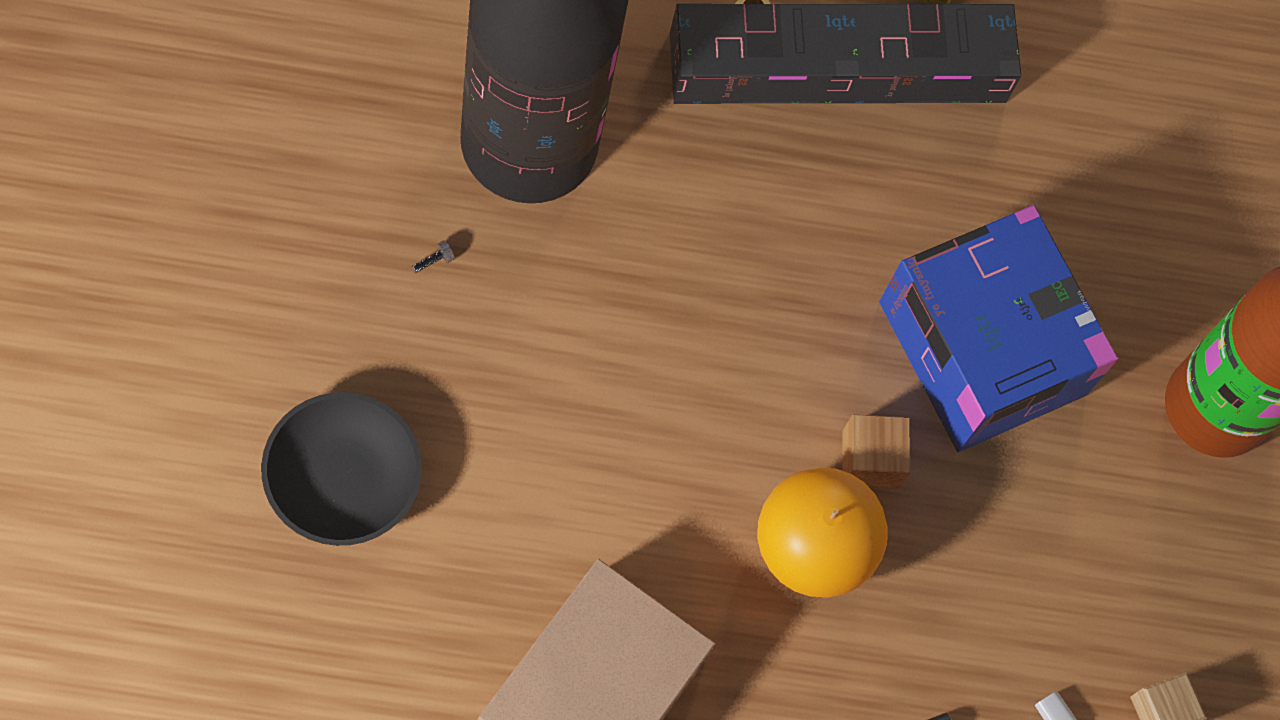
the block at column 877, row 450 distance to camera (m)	1.32
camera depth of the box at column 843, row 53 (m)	1.38
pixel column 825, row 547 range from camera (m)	1.27
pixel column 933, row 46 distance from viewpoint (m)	1.39
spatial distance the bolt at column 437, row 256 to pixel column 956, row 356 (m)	0.28
